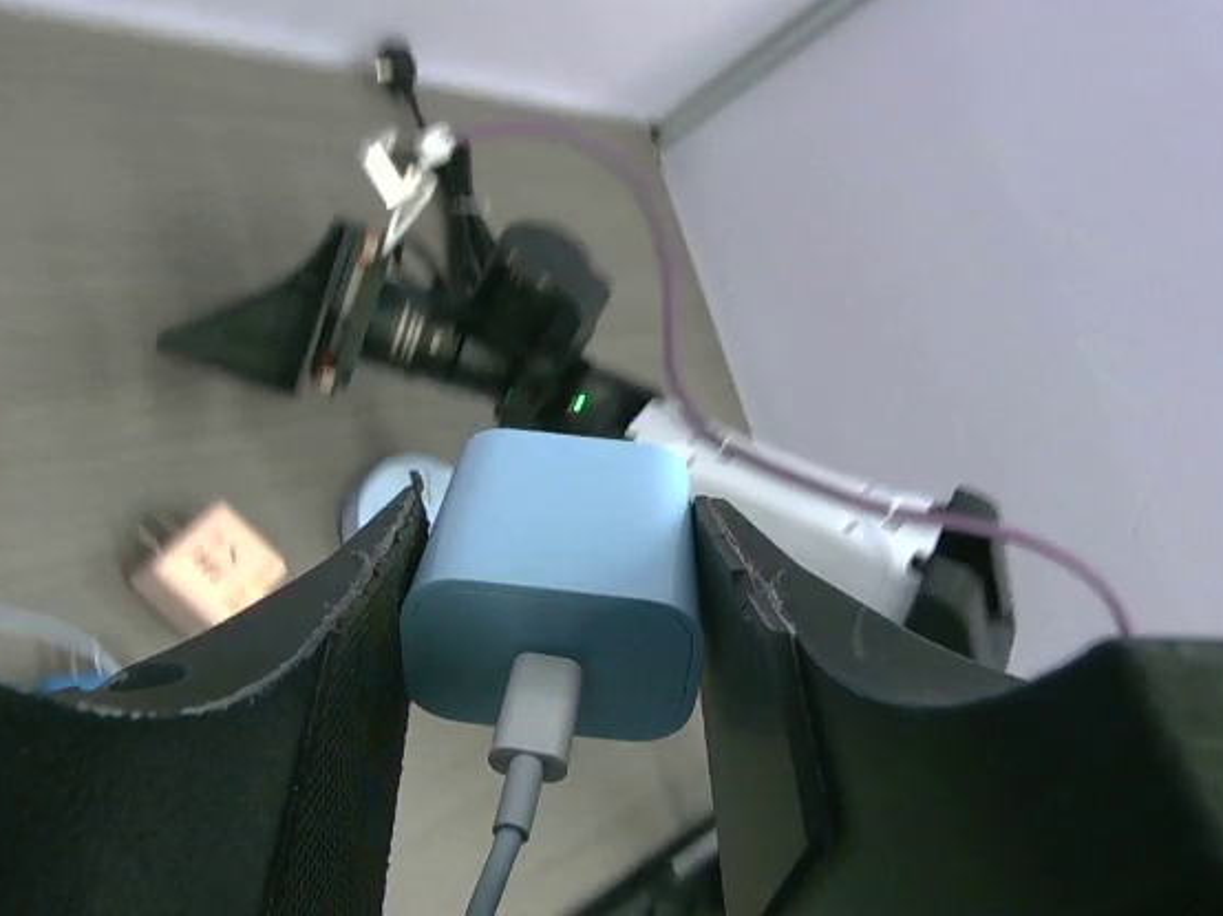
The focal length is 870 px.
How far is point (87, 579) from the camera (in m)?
0.50
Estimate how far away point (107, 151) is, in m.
0.59
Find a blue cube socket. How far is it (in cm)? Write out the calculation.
Location: (559, 552)
Edge pixels: (420, 568), (697, 599)
Apparent size = sqrt((697 - 420)^2 + (599 - 568)^2) = 279 px
True size: about 3.7 cm
Depth = focal length * true size / apparent size = 870 * 3.7 / 279 = 11.5 cm
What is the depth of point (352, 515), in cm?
60.1
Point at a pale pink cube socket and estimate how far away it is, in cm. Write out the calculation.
Location: (215, 568)
Edge pixels: (165, 617), (256, 533)
Apparent size = sqrt((256 - 165)^2 + (617 - 533)^2) = 124 px
True size: about 6.9 cm
Depth = focal length * true size / apparent size = 870 * 6.9 / 124 = 48.4 cm
